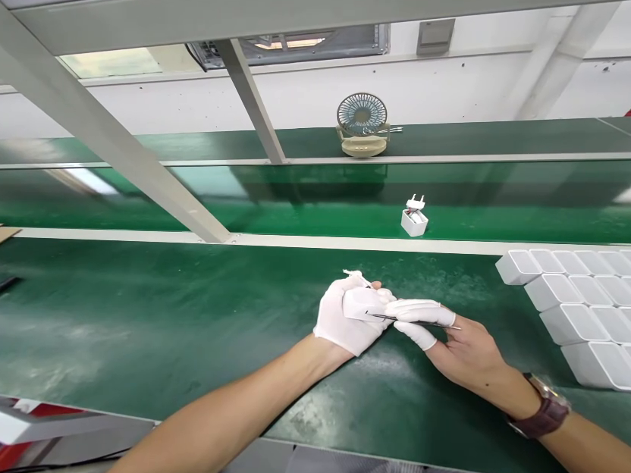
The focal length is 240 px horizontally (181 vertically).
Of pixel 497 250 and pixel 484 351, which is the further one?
pixel 497 250

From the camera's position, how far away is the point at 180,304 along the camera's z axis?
463 mm

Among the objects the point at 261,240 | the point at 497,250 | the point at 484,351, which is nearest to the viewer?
the point at 484,351

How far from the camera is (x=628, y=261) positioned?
0.304m

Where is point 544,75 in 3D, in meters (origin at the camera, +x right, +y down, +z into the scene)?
(1.456, -1.364, 1.302)

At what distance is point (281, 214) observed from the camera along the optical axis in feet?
2.057

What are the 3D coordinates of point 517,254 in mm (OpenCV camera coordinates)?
(332, 39, 350)

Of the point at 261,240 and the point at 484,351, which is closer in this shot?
the point at 484,351

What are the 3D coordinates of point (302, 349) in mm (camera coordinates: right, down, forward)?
(-14, 183, 299)

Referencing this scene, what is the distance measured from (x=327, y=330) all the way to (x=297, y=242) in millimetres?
271

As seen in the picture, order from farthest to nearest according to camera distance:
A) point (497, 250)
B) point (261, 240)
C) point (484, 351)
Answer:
1. point (261, 240)
2. point (497, 250)
3. point (484, 351)

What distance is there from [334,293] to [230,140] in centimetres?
115.7

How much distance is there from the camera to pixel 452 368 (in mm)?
218

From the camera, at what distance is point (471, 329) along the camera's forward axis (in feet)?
0.697

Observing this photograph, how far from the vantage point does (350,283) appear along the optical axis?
0.338m

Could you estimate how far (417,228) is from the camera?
46.0cm

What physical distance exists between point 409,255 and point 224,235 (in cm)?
40.5

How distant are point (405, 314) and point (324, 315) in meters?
0.111

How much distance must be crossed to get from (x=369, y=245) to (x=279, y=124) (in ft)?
7.929

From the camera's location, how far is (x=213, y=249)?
1.845ft

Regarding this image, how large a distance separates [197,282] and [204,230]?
13.4 cm

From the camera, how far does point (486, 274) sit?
1.272 ft
